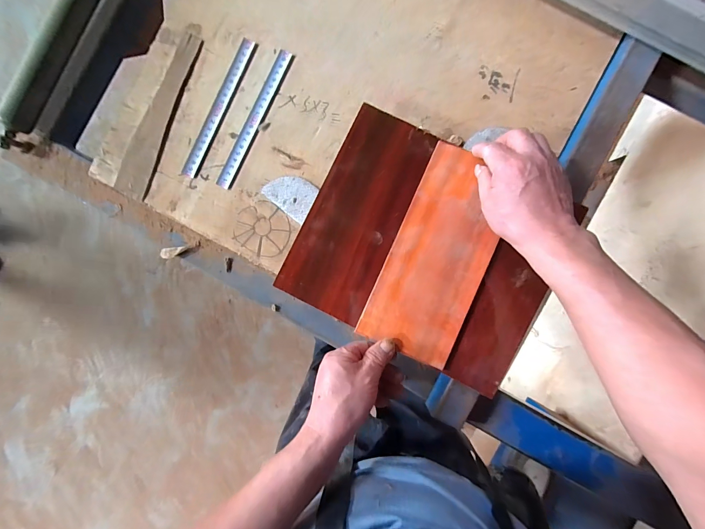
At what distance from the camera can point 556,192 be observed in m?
0.307

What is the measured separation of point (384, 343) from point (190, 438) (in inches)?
50.62

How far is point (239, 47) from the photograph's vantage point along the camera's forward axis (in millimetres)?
440

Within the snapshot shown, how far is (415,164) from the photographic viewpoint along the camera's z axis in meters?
0.390

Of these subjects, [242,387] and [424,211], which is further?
[242,387]

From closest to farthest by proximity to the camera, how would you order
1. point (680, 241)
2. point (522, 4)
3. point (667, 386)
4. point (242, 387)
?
point (667, 386)
point (522, 4)
point (680, 241)
point (242, 387)

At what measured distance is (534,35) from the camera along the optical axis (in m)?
0.427

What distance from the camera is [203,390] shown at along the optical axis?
1.268m

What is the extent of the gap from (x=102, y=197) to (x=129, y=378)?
1.117 meters

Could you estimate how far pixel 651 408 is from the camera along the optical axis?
238mm

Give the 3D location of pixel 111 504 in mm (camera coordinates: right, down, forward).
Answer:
(-950, 946, 1279)

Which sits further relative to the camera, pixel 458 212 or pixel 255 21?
pixel 255 21

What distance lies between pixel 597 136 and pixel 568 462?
0.422 meters

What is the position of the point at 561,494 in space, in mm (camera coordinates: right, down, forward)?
(365, 401, 566)

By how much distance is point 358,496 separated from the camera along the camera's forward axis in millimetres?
325

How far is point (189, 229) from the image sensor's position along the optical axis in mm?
451

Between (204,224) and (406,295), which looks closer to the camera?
(406,295)

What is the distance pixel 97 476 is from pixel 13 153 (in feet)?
4.529

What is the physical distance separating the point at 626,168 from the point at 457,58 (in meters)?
0.976

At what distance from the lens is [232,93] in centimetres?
44.2

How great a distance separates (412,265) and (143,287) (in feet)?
4.241

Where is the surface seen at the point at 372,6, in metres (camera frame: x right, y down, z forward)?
(0.026, -0.346, 0.435)

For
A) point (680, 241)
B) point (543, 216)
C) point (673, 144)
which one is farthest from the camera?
point (673, 144)
